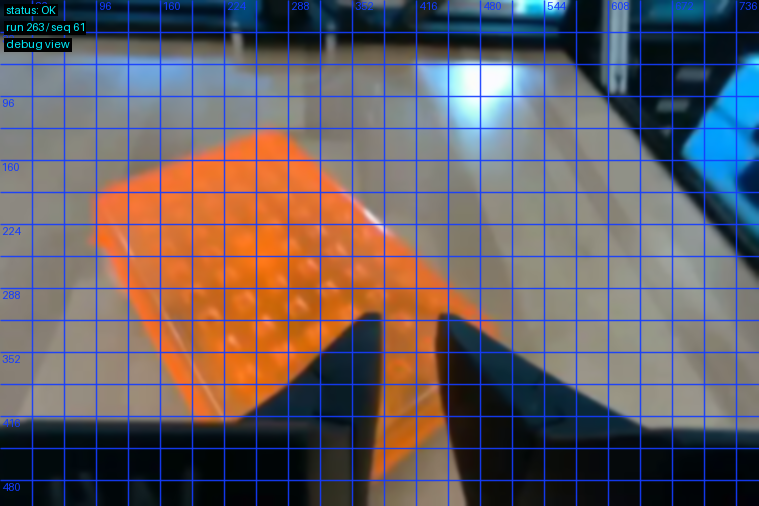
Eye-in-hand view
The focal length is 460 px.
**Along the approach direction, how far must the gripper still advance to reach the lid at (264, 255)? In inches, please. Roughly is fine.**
5

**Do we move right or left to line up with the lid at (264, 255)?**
left

